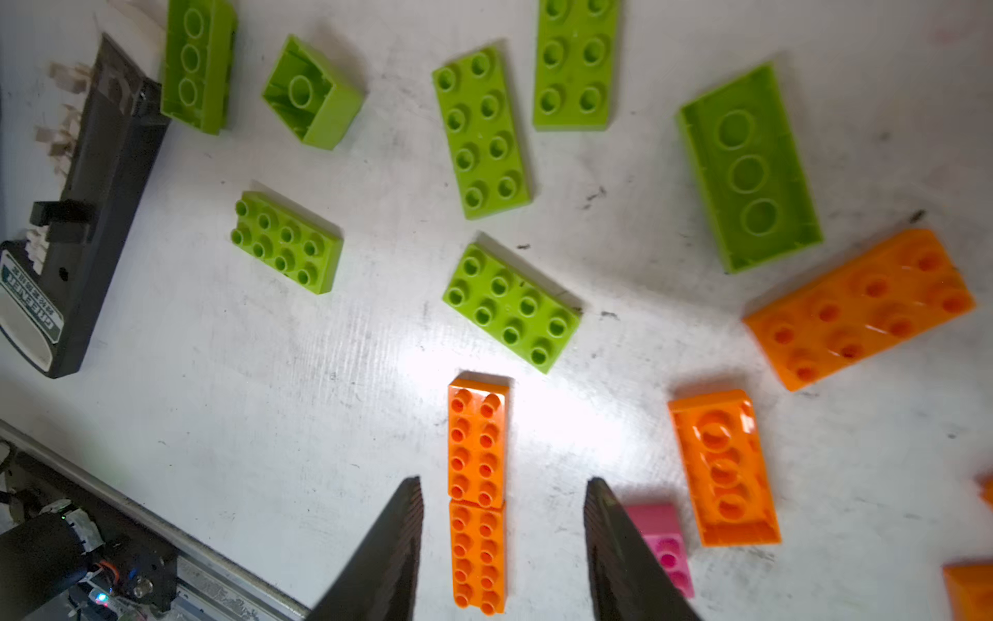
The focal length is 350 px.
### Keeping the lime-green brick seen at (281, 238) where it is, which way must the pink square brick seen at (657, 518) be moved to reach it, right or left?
left

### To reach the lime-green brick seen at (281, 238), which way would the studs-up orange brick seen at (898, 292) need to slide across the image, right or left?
left

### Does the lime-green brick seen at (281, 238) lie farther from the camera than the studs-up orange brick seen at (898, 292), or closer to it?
farther

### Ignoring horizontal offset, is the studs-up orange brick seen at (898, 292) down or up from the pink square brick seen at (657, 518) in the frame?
up

